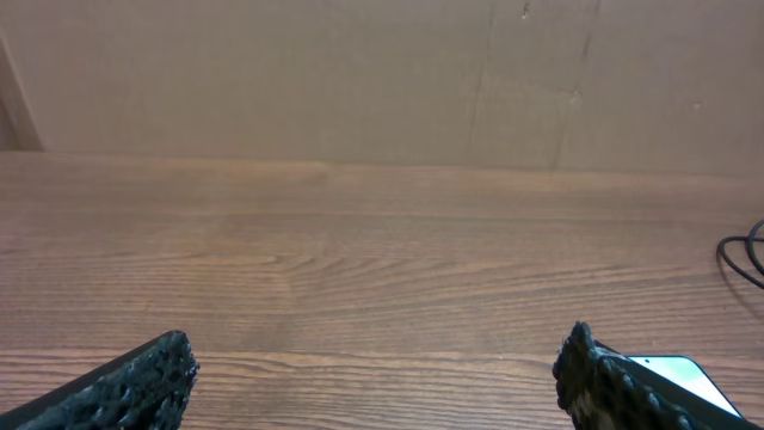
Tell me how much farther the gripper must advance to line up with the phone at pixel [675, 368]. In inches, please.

5.4 in more.

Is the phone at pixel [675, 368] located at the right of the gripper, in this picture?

Yes.

